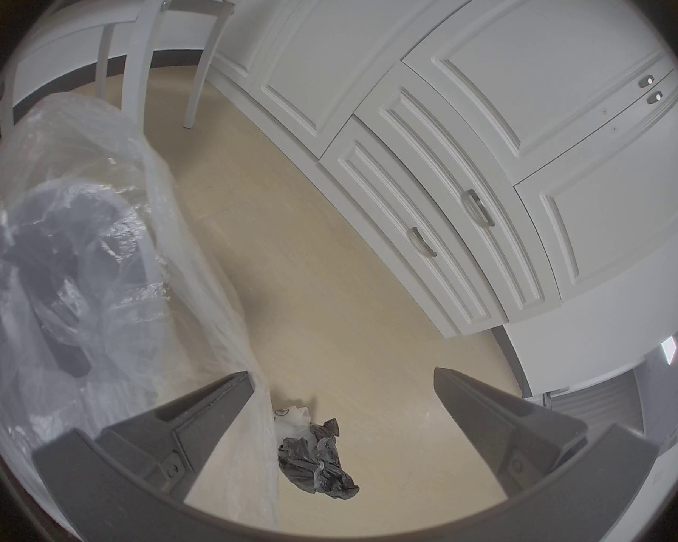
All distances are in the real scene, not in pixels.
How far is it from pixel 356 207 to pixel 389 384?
0.52m

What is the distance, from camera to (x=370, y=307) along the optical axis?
534 millimetres

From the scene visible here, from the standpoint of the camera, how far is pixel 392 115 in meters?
0.39

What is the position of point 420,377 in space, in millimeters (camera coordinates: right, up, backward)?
(250, -326, -530)

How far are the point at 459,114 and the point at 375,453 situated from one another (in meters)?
0.79

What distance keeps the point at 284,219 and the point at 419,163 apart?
0.37m

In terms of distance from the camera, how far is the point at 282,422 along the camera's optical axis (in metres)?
0.24

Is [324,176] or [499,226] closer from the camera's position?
[499,226]

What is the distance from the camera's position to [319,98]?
44.7 cm

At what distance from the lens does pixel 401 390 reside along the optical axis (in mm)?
468

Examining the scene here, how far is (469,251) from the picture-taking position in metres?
0.48

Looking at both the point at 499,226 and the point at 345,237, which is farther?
the point at 345,237

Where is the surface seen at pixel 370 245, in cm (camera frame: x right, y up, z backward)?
(10.7, 8.6, -65.6)

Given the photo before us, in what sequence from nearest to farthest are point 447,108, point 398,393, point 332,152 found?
1. point 447,108
2. point 398,393
3. point 332,152

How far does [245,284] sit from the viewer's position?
36.5cm

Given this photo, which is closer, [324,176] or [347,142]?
[347,142]

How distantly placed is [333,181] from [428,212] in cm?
30.4

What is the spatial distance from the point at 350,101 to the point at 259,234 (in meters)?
0.42

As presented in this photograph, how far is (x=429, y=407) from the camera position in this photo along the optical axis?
0.50m

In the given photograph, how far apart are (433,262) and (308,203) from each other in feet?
1.39

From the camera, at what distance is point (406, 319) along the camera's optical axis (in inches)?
23.95

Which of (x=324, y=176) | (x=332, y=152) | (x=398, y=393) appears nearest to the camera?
(x=398, y=393)

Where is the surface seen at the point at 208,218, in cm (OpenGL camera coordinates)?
(-28.2, 11.5, -37.2)
